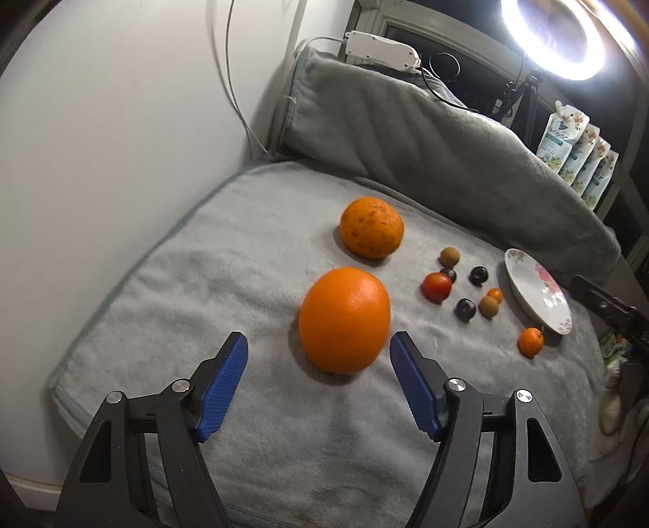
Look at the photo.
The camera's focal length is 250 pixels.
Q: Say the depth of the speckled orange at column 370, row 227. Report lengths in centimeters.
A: The speckled orange at column 370, row 227 sits about 24.8cm away.
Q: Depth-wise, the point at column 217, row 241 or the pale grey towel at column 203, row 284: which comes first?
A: Looks like the pale grey towel at column 203, row 284.
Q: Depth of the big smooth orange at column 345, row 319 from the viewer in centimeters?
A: Close to 14.7cm.
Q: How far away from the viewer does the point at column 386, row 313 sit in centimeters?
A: The point at column 386, row 313 sits about 16.2cm away.
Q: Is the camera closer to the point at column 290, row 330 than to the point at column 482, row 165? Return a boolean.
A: True
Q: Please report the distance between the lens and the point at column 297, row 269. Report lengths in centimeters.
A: Depth: 23.8cm.
